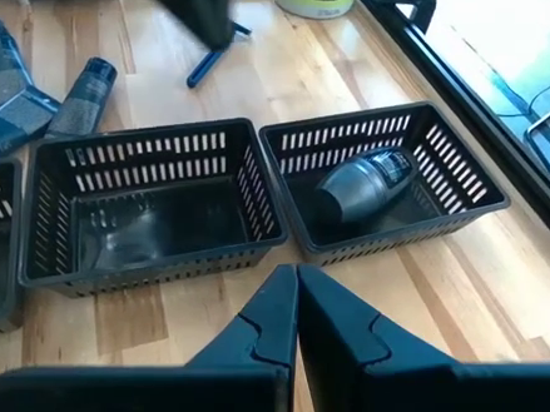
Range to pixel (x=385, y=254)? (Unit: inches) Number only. 12.2
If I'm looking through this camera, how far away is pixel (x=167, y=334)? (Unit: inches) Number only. 10.0
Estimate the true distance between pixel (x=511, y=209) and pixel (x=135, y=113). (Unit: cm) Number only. 34.2
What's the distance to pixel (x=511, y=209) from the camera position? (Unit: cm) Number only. 35.1
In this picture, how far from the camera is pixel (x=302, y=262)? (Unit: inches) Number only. 11.7
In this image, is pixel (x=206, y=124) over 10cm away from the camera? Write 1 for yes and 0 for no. 1
